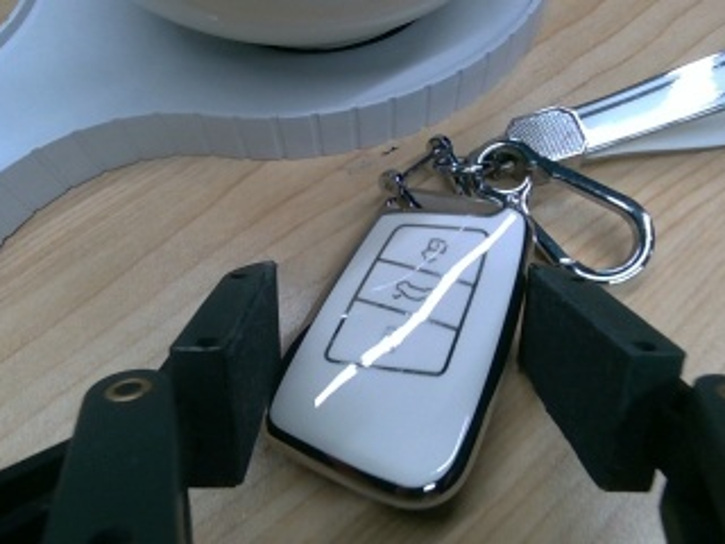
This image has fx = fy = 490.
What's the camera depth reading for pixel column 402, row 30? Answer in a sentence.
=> It's 5.4 inches away.
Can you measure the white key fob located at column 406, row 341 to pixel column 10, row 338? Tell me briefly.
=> About 3.7 inches, straight-line.
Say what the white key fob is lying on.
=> The white key fob is lying on a light wood-grain surface.
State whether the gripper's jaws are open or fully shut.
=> The gripper's jaws are open, with a gap between them.
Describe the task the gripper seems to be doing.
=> The gripper seems to be lining up to grasp a car key fob, or to have just let it go.
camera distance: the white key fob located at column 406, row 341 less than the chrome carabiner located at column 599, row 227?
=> Yes
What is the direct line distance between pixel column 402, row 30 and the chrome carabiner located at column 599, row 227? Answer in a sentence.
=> That's roughly 3.0 inches.
